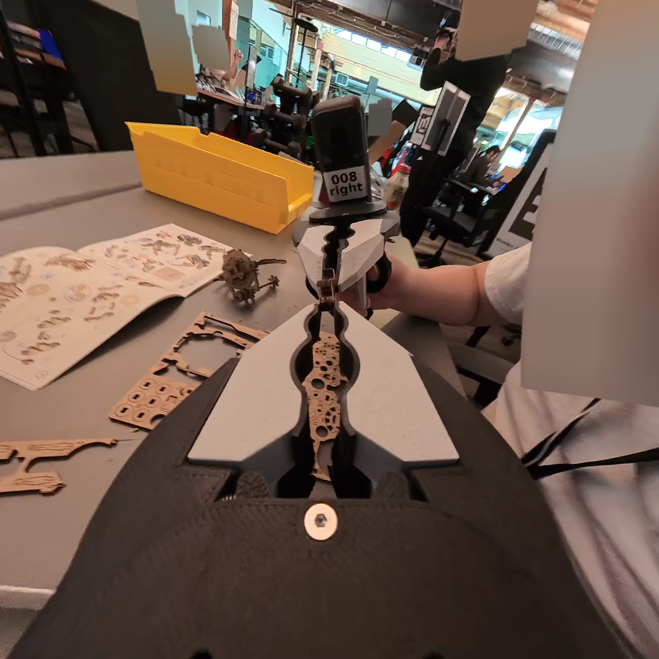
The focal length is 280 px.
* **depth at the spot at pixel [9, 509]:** 0.142 m.
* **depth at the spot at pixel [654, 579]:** 0.188 m.
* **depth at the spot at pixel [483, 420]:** 0.073 m.
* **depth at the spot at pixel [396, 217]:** 0.229 m.
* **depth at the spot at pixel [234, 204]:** 0.507 m.
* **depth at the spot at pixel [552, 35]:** 4.000 m.
